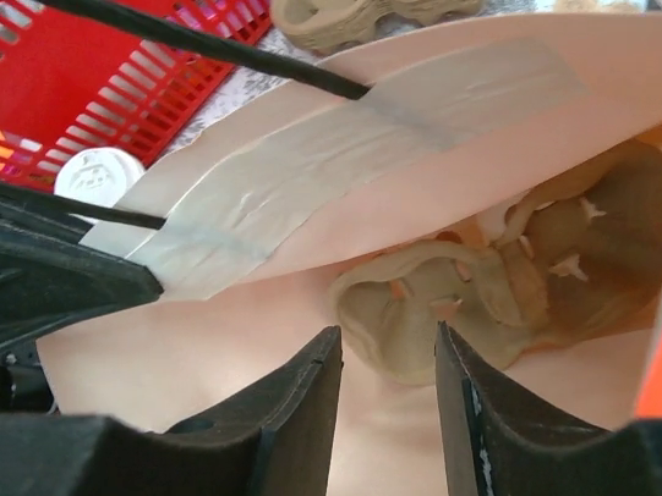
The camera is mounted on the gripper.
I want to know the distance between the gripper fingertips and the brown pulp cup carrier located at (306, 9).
0.444 m

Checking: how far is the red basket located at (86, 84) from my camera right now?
0.427 m

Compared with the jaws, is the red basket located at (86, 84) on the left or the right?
left

